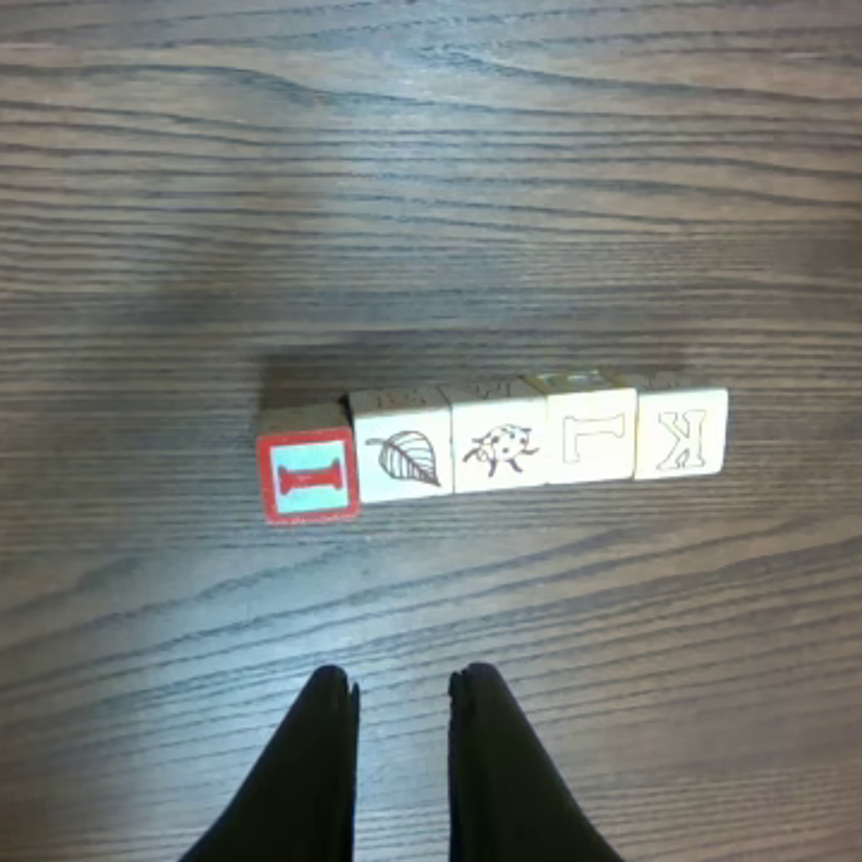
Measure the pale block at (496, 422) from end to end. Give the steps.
Actual span ≈ 3.4 cm
Edges: (492, 382), (503, 487)
Apparent span = √((503 - 492)² + (487 - 382)²) = 106 px
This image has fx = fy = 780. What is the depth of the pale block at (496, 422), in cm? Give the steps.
Depth = focal length · actual span / apparent span = 780 · 3.4 / 106 = 25.0 cm
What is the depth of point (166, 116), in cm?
23.4
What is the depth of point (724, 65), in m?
0.249
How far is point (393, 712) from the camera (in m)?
0.305
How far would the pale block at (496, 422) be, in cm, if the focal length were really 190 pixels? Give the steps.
Depth = focal length · actual span / apparent span = 190 · 3.4 / 106 = 6.1 cm
